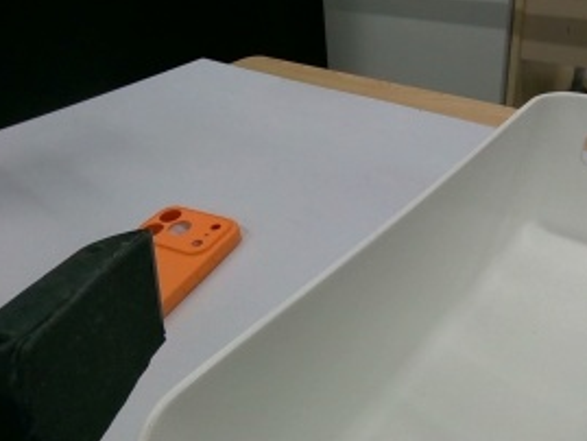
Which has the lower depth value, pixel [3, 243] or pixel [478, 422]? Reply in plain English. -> Closer: pixel [478, 422]
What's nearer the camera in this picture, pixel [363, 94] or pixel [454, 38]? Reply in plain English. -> Pixel [363, 94] is nearer.
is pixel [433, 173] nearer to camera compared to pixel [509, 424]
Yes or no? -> no
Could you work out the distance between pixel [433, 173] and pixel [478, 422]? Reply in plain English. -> It's about 22 cm.
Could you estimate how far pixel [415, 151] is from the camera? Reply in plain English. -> I'd say 42 cm.
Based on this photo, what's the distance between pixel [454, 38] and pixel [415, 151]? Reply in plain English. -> ~124 cm
